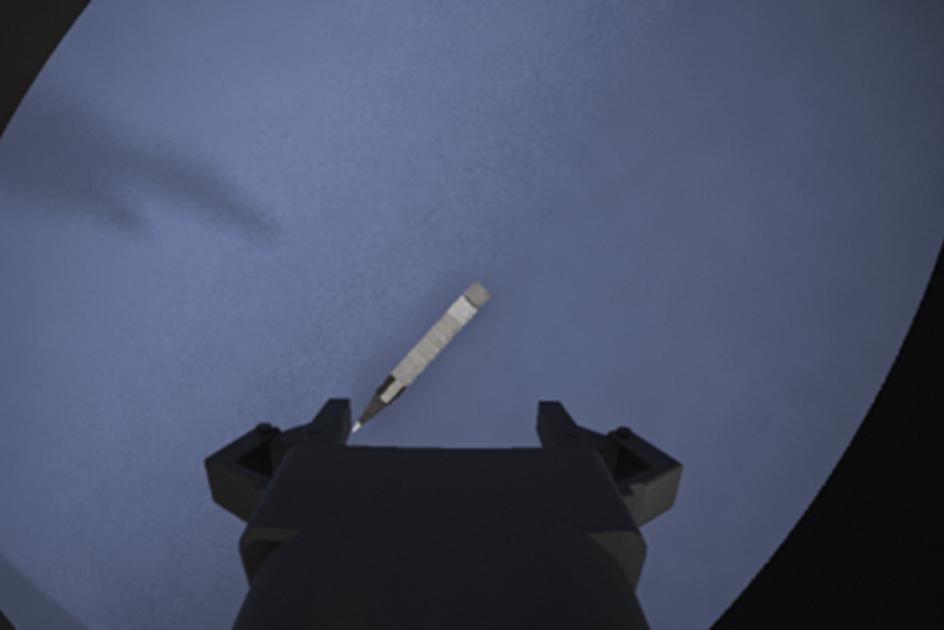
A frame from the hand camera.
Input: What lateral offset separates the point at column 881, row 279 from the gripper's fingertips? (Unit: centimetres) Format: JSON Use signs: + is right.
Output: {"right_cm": 27}
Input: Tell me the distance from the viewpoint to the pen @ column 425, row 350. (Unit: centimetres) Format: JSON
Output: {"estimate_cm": 24}
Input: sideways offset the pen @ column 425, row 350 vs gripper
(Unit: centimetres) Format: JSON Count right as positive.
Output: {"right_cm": -1}
